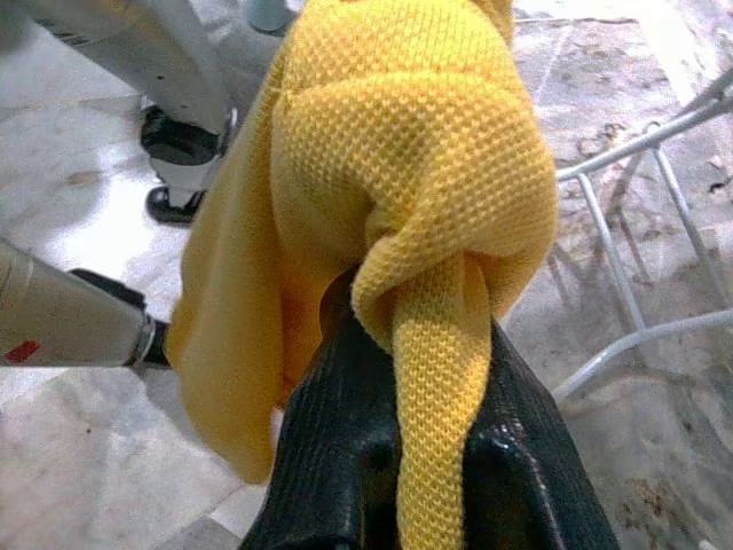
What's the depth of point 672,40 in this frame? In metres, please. 1.227 metres, roughly.
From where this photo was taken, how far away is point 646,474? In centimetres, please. It's about 92.8 centimetres away.
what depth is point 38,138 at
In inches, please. The camera is 32.3 inches from point 38,138.
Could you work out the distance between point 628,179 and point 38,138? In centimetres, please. approx 120.8 centimetres
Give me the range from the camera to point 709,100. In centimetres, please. About 73.0 centimetres.
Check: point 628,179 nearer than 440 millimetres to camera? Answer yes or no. No.
